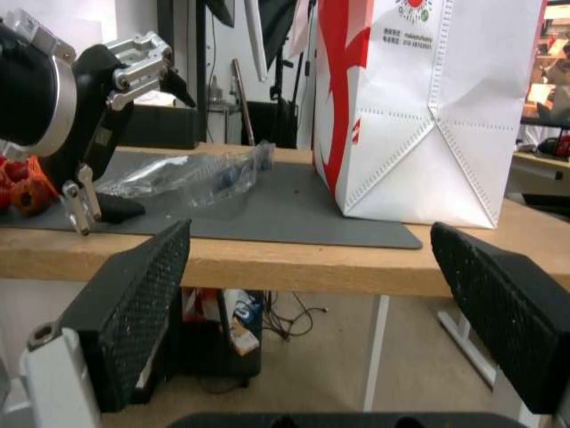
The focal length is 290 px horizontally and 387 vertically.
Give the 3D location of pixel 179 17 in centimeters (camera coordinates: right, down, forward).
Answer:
(-38.4, -52.8, 100.1)

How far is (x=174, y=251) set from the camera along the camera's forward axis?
0.330ft

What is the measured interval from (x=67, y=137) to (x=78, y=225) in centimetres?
6.6

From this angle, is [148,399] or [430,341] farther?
[430,341]

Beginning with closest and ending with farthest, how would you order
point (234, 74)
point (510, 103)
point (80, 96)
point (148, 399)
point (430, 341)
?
point (80, 96), point (510, 103), point (148, 399), point (430, 341), point (234, 74)

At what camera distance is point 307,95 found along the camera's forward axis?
2540 mm

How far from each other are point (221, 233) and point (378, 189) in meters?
0.189

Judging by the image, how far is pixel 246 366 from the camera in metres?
1.151

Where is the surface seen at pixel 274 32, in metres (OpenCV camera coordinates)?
(-0.062, -0.645, 1.328)

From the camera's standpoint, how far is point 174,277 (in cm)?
10.3

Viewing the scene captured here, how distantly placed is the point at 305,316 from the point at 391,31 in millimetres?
1391

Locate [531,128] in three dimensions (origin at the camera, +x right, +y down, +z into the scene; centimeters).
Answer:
(108.3, -29.3, 125.6)

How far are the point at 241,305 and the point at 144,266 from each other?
138.5cm

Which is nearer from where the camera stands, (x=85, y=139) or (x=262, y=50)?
(x=85, y=139)

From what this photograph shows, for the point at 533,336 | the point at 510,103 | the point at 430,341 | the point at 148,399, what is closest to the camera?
the point at 533,336

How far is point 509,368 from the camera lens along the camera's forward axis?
80mm

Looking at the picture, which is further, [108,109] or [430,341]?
[430,341]

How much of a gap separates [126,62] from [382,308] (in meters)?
0.939

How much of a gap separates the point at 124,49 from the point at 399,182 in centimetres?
30.0

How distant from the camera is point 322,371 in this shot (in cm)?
127.9

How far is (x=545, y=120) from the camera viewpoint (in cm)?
115.9

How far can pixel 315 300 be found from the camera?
1.712m

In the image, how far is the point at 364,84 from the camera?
0.318 m
